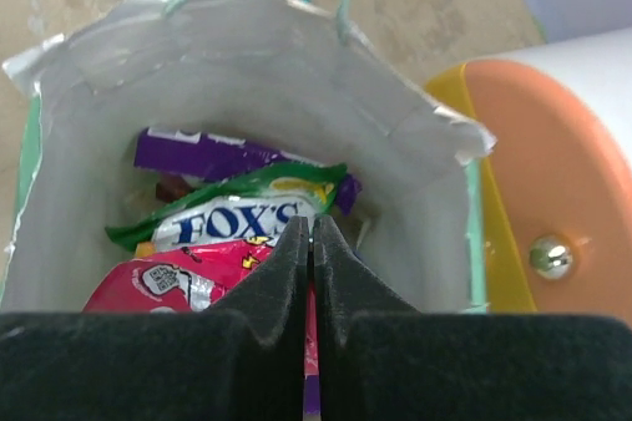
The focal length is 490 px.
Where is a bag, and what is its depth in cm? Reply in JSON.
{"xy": [227, 60], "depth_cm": 22.7}
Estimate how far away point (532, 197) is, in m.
0.249
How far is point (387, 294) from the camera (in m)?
0.087
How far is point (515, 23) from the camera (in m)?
0.508
